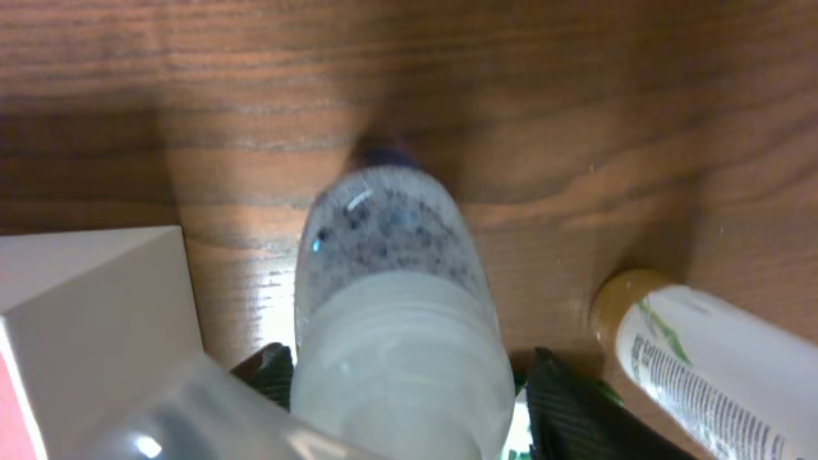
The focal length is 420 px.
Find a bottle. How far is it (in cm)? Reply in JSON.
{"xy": [725, 369], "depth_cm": 13.3}
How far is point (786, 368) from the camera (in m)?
0.12
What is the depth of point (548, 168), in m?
0.19
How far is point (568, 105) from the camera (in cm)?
18.5
